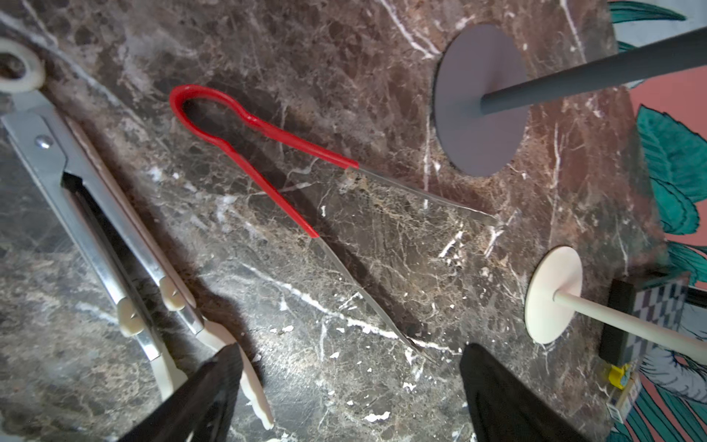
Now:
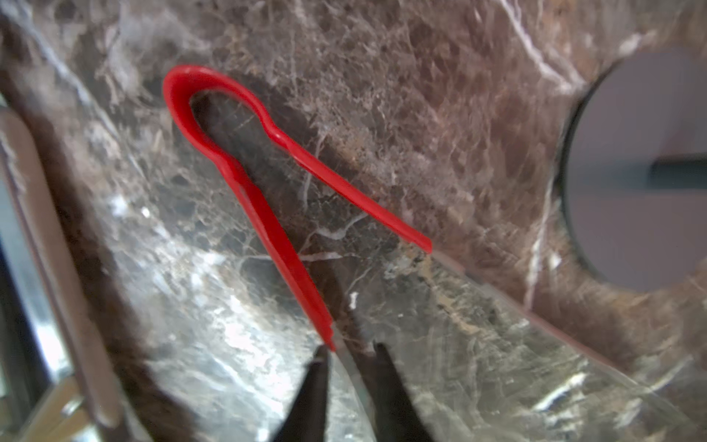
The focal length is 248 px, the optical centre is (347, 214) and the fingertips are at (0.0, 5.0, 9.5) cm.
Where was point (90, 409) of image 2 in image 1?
[183, 296]
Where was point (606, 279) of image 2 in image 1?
[466, 174]
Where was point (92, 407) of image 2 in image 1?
[183, 295]
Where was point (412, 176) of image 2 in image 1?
[346, 125]
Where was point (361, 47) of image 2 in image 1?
[298, 42]
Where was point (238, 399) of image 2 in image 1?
[263, 287]
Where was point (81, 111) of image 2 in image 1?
[113, 110]
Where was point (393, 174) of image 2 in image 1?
[333, 126]
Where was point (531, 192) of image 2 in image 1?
[418, 126]
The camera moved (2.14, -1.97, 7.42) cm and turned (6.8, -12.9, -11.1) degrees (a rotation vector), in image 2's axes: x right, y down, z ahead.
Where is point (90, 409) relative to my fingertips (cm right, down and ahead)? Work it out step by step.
Match in image 1: (183, 296)
Lens distortion: small
Corrected for the turn = (183, 296) rotated by (-6.8, 12.9, 11.1) degrees = (236, 292)
Disparity in x = 236 - 90 = 146 px
Pixels from centre = 236 - 347 = -111 px
Depth = (focal length · move right - pixels from centre · move ahead) / disparity = (248 · 2.14 - (-111) · 7.42) / 146 = (530.72 - (-823.62)) / 146 = 1354.34 / 146 = 9.3 cm
Right of the camera ≈ -9.7 cm
Down from the camera ≈ 6.9 cm
From the fingertips = (right, down, depth) - fingertips = (-9.7, 6.9, 9.3) - (0.0, 5.0, 9.5) = (-9.7, 1.9, -0.2) cm
Is that point where the fingertips would close? no
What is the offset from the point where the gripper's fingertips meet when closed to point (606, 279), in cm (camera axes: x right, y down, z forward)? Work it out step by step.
Match in image 1: (466, 174)
Lens distortion: small
Corrected for the turn = (466, 174) rotated by (-6.8, 12.9, 11.1) degrees = (547, 233)
Disparity in x = 547 - 606 = -59 px
Pixels from centre = 547 - 347 = 200 px
Depth = (focal length · move right - pixels from centre · move ahead) / disparity = (248 · 2.14 - 200 · 7.42) / (-59) = (530.72 - 1484) / (-59) = -953.28 / (-59) = 16.2 cm
Right of the camera ≈ 17.0 cm
Down from the camera ≈ 4.0 cm
From the fingertips = (right, down, depth) - fingertips = (17.0, 4.0, 16.2) - (0.0, 5.0, 9.5) = (17.0, -1.0, 6.7) cm
Is that point where the fingertips would close? no
